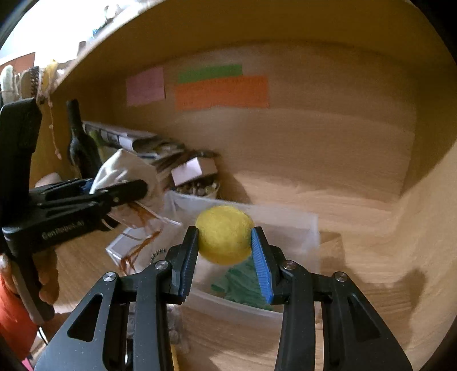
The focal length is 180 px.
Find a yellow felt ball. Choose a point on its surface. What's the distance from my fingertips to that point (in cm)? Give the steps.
Where the fingertips would meet: at (225, 238), depth: about 12.9 cm
Yellow felt ball: at (224, 227), depth: about 11.8 cm
Forward = object depth - fingertip depth = 11.8 - 12.9 = -1.1 cm
Right of the fingertips: about -0.1 cm
Down from the fingertips: about -1.1 cm
Distance = sqrt(forward^2 + right^2 + down^2) = sqrt((-1.1)^2 + (-0.1)^2 + (-1.1)^2) = 1.6 cm
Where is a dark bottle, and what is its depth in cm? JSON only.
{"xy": [83, 152], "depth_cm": 25.5}
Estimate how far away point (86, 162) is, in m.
0.264
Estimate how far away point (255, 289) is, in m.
0.193
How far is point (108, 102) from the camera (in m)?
0.418
